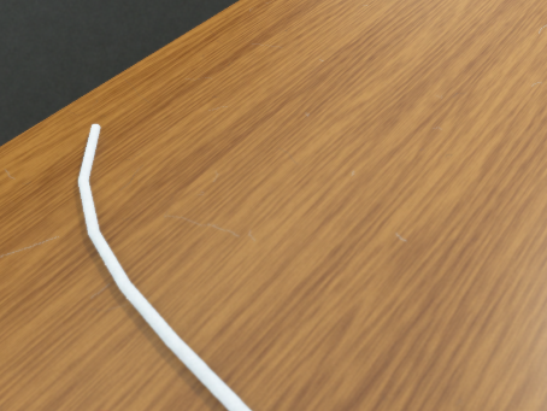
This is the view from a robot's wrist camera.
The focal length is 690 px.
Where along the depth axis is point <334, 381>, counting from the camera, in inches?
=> about 7.5 in
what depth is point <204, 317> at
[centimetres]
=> about 21.8 cm
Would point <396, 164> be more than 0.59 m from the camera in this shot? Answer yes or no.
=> no
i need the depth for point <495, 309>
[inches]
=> about 7.9 in
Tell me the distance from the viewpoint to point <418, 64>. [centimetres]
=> about 32.2 cm
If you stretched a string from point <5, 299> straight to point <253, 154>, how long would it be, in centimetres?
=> about 10.6 cm
